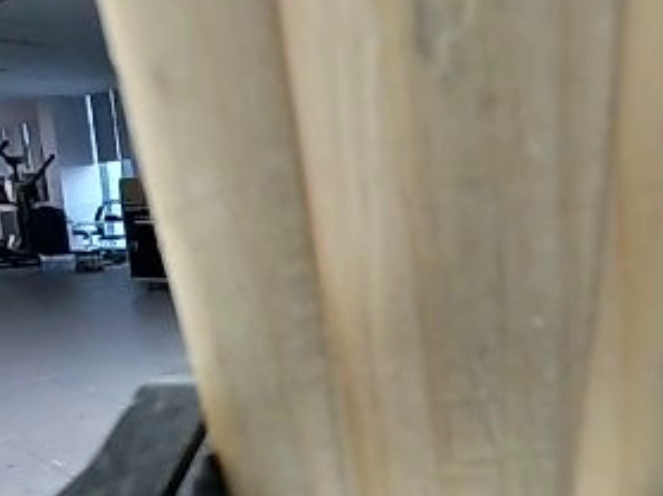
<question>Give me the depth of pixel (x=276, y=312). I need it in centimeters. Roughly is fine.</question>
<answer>Around 6 cm.</answer>
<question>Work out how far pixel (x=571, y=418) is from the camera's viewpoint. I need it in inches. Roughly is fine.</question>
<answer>2 in from the camera.</answer>
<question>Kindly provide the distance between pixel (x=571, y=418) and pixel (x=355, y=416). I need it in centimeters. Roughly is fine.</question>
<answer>Looks like 2 cm.</answer>
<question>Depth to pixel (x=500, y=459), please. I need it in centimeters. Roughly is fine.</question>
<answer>That's 6 cm.</answer>
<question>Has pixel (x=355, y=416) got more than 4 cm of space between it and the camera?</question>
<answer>Yes.</answer>
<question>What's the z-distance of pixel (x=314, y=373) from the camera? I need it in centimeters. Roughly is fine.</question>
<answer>Close to 6 cm.</answer>
